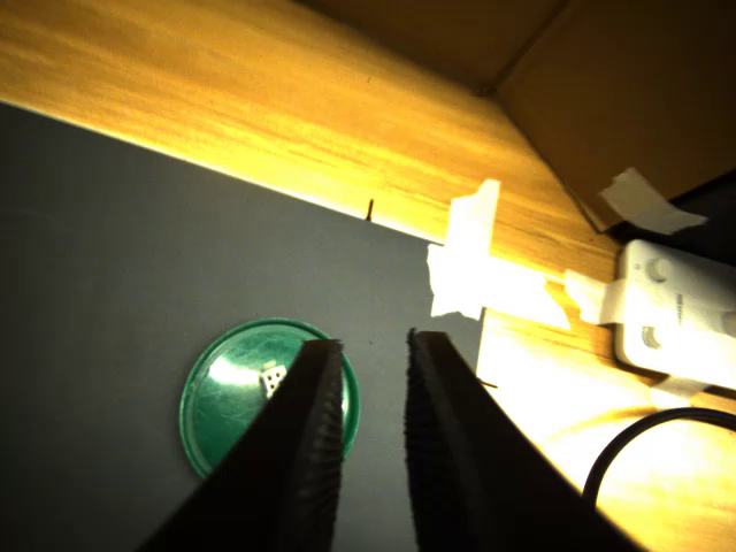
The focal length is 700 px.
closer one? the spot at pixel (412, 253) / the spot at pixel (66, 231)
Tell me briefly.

Closer: the spot at pixel (66, 231)

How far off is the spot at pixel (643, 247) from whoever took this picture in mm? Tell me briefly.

Close to 399 mm.

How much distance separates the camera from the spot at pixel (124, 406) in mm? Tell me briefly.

It's 300 mm away.

